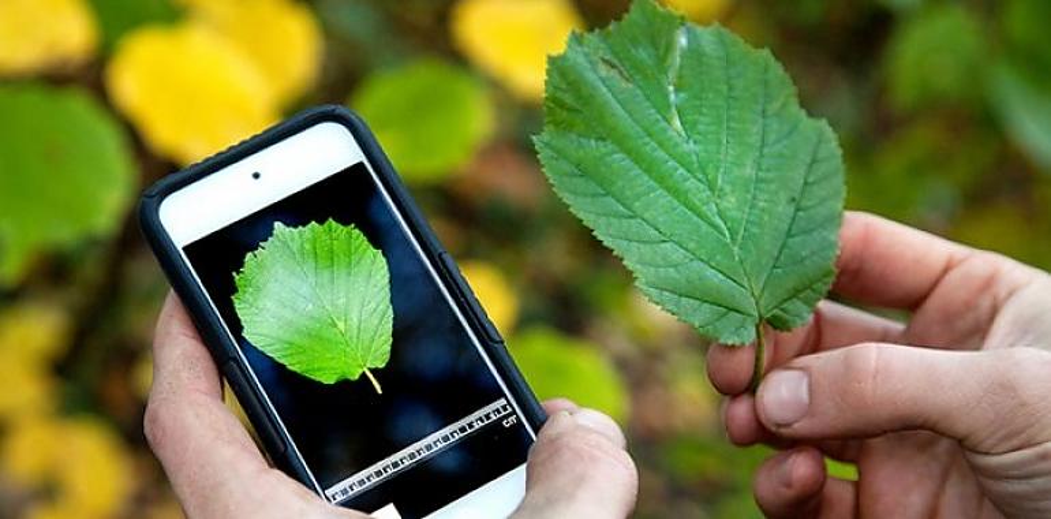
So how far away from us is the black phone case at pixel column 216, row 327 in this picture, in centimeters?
48.4 centimeters.

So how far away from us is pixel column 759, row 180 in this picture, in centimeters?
50.4 centimeters.

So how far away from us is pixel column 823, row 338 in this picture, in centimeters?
57.9 centimeters.

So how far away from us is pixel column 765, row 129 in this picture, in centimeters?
50.6 centimeters.

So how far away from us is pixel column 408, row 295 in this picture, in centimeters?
49.8 centimeters.

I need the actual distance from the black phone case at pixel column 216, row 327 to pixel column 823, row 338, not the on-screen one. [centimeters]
18.8 centimeters.

